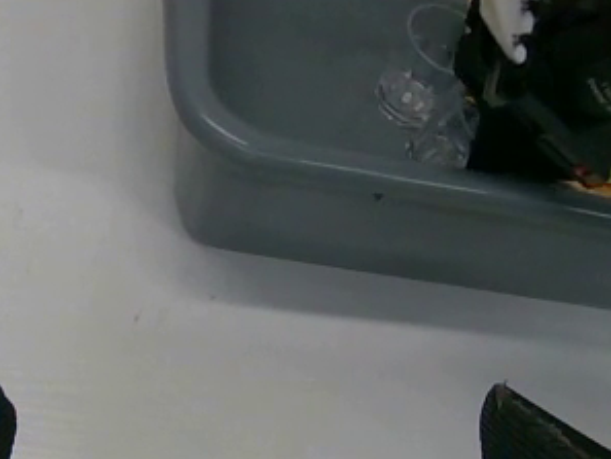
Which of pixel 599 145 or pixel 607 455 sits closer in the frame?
pixel 607 455

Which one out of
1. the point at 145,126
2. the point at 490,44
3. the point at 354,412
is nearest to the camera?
the point at 490,44

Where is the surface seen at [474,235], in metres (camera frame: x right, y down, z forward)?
(0.100, 0.004, 0.487)

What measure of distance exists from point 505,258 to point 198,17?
24.2 centimetres

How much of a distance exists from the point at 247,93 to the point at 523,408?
0.480m

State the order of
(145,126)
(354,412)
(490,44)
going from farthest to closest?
1. (145,126)
2. (354,412)
3. (490,44)

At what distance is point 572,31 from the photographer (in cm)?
36.8

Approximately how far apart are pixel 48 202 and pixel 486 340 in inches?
11.82

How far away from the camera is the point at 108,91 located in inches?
21.49

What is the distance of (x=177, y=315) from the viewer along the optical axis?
0.478m

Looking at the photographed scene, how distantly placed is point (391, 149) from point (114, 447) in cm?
30.1

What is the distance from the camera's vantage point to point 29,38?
545mm

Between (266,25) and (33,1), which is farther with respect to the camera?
(266,25)

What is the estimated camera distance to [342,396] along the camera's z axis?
49.0 cm

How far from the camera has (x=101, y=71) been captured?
553mm

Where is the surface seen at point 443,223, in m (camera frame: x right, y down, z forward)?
(0.079, -0.003, 0.471)

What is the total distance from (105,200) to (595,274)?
32.5 centimetres

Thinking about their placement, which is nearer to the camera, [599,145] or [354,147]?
[599,145]

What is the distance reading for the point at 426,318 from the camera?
543mm

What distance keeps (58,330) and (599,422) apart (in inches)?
14.30

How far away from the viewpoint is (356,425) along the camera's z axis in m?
0.483

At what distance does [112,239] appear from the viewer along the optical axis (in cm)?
48.9

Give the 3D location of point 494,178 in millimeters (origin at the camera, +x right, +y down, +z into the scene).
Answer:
(99, -26, 431)
